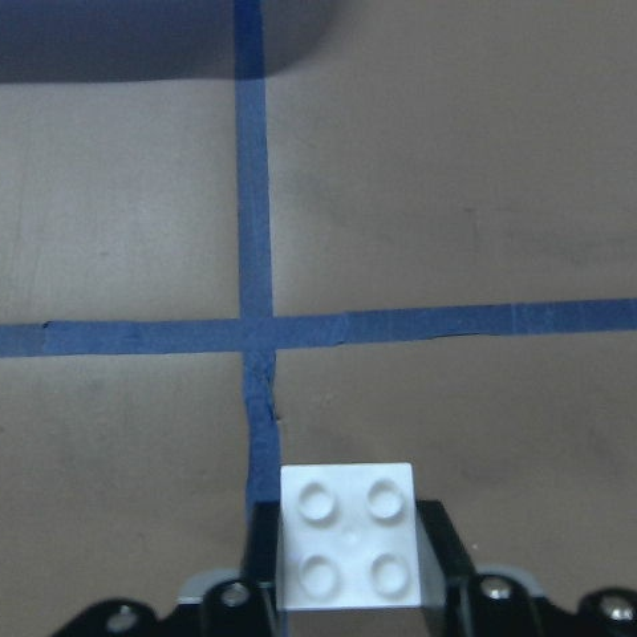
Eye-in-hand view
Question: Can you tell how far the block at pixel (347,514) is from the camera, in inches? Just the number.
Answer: 5.6

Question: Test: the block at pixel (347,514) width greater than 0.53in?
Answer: Yes

